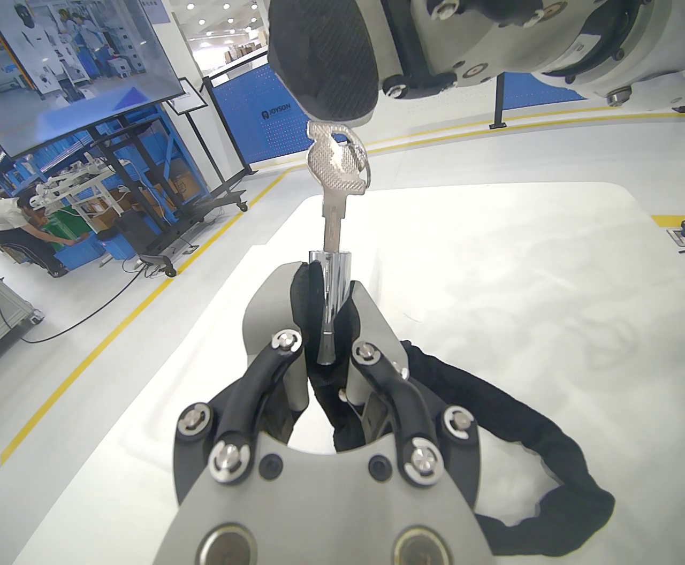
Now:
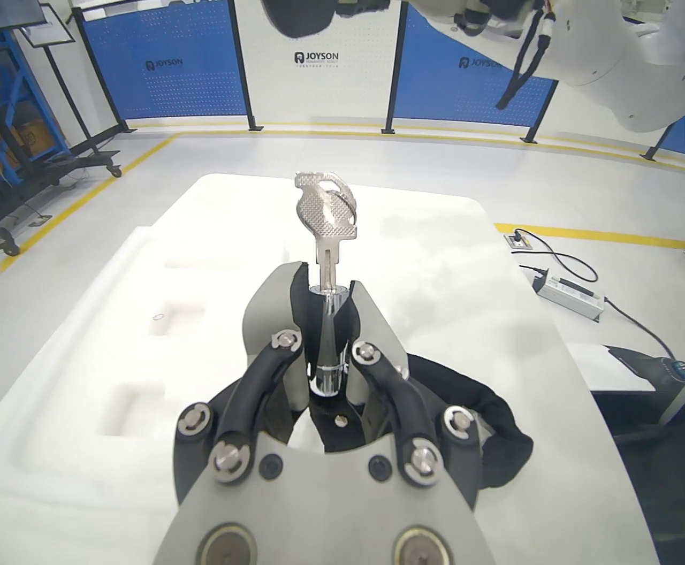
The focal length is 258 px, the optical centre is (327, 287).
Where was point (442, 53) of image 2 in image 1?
hidden
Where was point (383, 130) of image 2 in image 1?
[492, 126]
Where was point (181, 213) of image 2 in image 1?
[287, 232]
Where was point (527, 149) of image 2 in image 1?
[683, 119]
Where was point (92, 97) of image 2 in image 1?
[224, 149]
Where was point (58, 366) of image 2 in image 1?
[189, 355]
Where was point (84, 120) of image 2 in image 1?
[219, 168]
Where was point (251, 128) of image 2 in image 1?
hidden
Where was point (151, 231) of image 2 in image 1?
[262, 248]
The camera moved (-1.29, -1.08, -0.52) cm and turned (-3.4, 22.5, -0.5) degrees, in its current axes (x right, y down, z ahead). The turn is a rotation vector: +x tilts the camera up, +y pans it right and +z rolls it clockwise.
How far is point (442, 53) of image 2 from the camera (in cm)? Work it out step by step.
In image 1: hidden, so can't triangulate
Depth ≈ 213.1 cm
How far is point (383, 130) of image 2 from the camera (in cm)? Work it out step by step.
In image 1: (492, 126)
Lens distortion: too large to triangulate
Depth ≈ 267.1 cm
